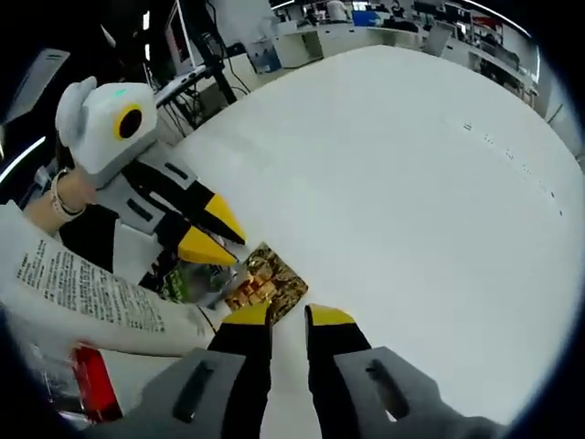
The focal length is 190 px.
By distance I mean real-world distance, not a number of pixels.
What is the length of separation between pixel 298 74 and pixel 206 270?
520mm

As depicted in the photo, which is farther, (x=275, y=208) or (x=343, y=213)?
(x=275, y=208)

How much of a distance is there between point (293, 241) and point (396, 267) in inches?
3.45

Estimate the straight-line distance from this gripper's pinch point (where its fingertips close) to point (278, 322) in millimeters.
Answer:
31

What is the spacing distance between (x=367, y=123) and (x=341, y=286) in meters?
0.210

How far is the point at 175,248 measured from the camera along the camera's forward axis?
4.76 inches

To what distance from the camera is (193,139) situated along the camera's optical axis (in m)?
0.374

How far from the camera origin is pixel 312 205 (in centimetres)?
18.0

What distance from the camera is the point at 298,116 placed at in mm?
278

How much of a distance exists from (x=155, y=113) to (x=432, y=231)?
24.8cm

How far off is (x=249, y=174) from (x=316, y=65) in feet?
1.570

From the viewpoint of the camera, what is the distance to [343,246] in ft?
0.492

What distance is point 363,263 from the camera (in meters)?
0.137

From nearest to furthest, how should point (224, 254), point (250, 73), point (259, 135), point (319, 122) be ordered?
point (224, 254) < point (319, 122) < point (259, 135) < point (250, 73)

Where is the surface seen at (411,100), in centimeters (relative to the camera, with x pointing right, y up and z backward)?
(20.6, 20.3, -23.2)

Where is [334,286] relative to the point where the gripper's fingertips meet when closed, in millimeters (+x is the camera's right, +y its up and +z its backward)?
(22, 6, -8)

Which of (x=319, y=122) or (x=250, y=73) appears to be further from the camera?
(x=250, y=73)

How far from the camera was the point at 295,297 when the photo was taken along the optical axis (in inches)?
5.41

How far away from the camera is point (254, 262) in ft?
0.539

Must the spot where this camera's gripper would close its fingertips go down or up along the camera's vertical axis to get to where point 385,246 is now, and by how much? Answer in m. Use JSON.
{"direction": "up", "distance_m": 0.034}

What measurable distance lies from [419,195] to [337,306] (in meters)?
0.123

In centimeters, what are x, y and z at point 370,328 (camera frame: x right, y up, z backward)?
(5.6, -7.6, -11.1)

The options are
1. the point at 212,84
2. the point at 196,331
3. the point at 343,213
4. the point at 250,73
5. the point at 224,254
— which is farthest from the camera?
the point at 250,73

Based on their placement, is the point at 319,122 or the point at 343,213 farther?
the point at 319,122

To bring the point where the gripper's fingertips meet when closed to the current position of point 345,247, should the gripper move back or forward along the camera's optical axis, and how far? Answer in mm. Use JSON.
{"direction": "forward", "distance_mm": 21}

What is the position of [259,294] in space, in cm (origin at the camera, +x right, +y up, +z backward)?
(-2.5, -6.1, -14.7)

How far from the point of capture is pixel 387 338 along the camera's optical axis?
0.102 metres
